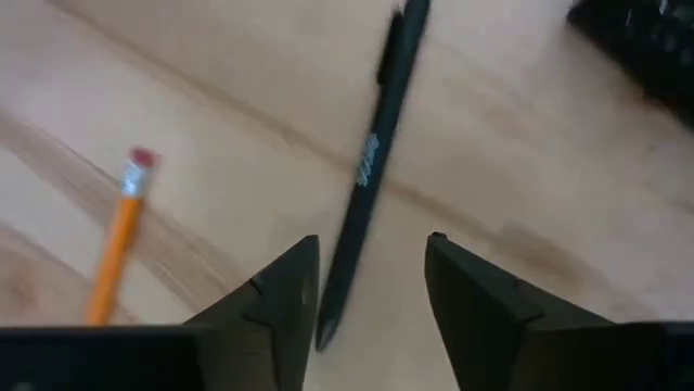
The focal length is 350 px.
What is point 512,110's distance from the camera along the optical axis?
0.14 m

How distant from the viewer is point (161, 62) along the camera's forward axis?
168 millimetres

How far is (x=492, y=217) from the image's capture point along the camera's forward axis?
13.0cm

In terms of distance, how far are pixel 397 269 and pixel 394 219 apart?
0.76 inches

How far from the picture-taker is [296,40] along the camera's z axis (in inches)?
6.14

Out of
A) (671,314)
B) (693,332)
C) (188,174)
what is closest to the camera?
(693,332)

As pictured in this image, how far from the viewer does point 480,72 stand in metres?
0.14

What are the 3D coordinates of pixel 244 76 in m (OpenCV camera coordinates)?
(-0.046, -0.054, 0.159)

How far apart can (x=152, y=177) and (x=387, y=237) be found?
11.3 centimetres

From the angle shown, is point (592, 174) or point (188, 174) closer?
point (592, 174)

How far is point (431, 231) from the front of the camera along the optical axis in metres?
0.14

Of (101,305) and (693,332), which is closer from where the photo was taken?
(693,332)

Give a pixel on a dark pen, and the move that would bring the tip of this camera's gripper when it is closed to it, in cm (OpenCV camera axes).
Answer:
(369, 163), offset (-0.1, -3.1, 3.1)

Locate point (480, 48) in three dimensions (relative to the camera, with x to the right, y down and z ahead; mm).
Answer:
(54, -59, 141)

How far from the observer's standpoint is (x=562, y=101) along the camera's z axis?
0.13 m

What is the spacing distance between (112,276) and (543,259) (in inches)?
7.19

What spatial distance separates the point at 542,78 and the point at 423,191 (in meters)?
0.06

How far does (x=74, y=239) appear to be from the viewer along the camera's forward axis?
16.9cm
